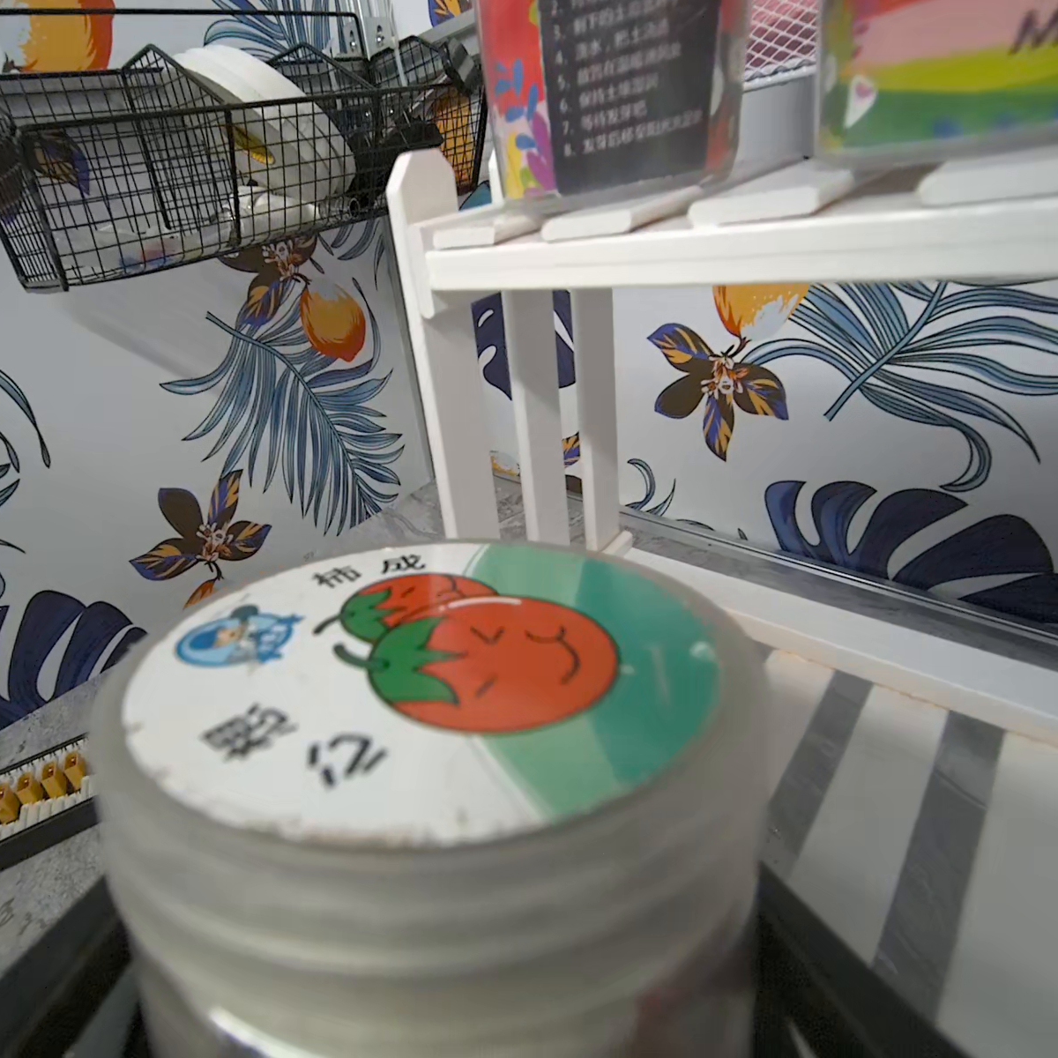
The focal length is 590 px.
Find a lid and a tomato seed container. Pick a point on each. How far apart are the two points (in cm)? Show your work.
Lid: pixel (437, 692), depth ≈ 7.0 cm
Tomato seed container: pixel (614, 82), depth ≈ 11.8 cm
Difference in the image plane ≈ 10.6 cm
Depth difference = 11.8 - 7.0 = 4.8 cm
Straight-line distance = √(difference in the image plane² + depth difference²) = √(10.6² + 4.8²) = 11.6 cm
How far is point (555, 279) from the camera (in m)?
0.129
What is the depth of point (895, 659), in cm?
19.3
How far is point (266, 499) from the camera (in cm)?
61.8
